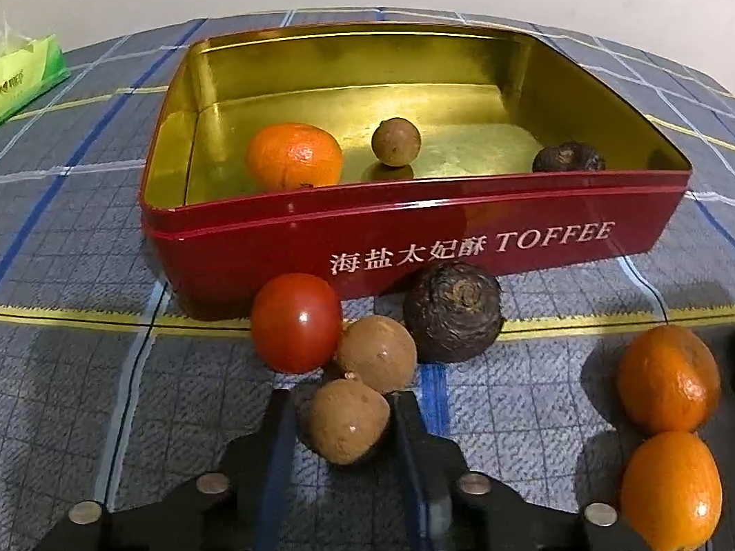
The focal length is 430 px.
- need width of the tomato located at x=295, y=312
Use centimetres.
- 2.7 cm
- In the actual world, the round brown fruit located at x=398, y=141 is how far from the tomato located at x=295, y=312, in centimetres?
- 11.4 cm
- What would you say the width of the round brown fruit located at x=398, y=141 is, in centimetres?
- 2.4 cm
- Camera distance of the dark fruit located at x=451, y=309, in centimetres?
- 13.0 cm
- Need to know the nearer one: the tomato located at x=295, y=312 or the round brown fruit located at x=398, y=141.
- The tomato
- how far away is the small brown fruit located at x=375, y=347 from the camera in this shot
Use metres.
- 0.121 m
